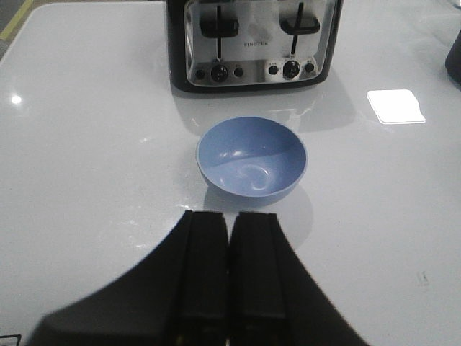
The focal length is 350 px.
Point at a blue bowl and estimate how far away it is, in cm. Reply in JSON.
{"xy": [252, 160], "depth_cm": 48.4}
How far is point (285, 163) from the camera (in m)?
0.46
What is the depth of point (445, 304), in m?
0.36
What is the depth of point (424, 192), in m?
0.47
